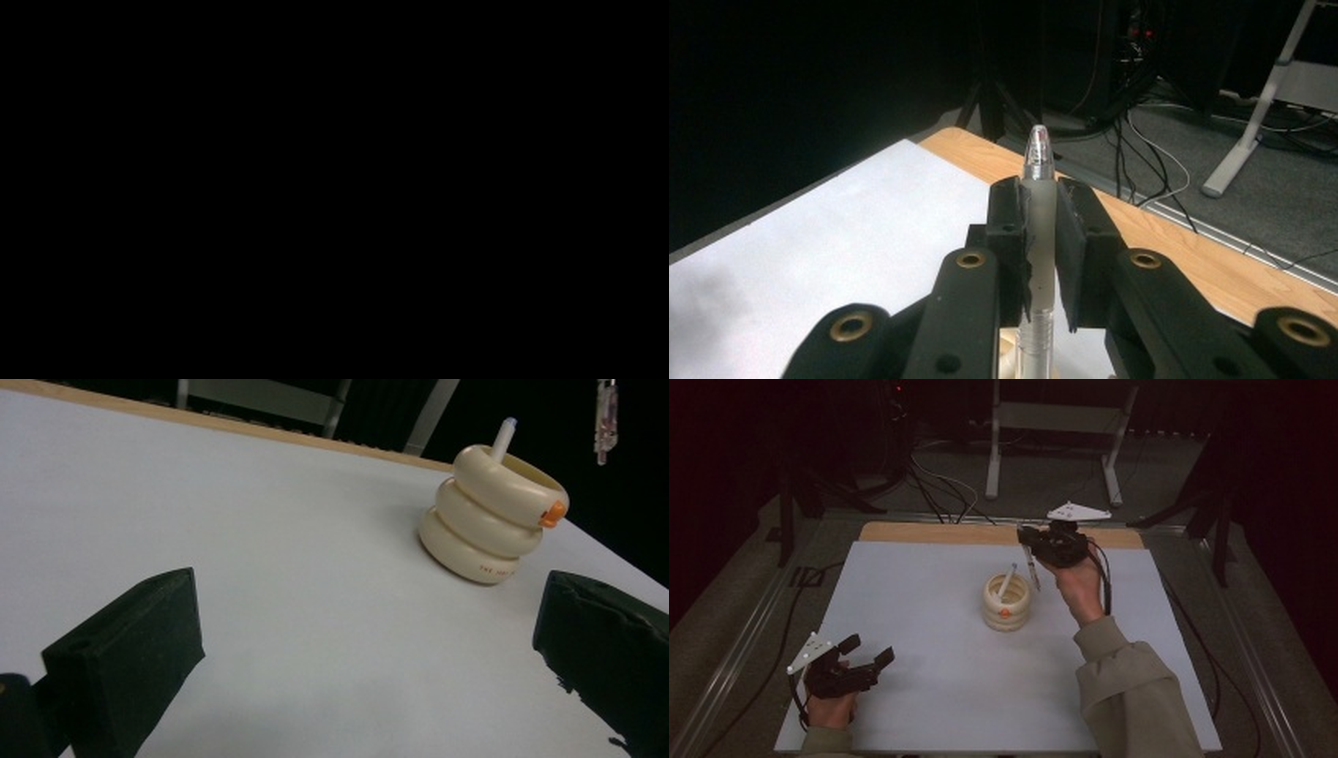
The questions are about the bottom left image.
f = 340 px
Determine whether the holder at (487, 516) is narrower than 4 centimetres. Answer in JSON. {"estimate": false}
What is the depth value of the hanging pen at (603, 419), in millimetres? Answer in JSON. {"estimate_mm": 246}
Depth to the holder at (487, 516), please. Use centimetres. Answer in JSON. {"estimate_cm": 28.0}
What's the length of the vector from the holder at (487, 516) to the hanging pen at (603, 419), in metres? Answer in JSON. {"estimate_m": 0.101}
